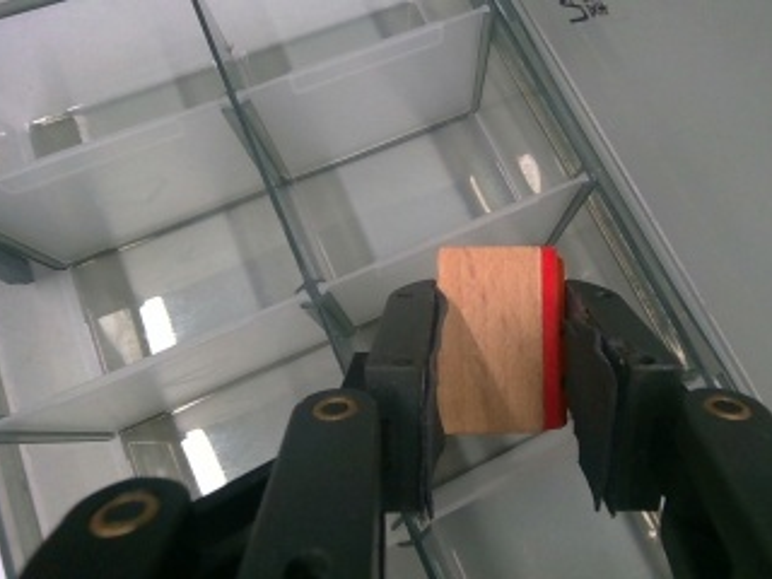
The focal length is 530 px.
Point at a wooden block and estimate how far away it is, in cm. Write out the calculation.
Position in the image: (500, 283)
Edge pixels: (500, 247), (500, 430)
Apparent size = 430 - 247 = 183 px
Real size ≈ 3.0 cm
Depth = focal length · real size / apparent size = 530 · 3.0 / 183 = 8.7 cm
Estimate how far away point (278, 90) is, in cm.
11.6
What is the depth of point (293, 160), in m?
0.14
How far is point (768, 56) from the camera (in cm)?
16.9
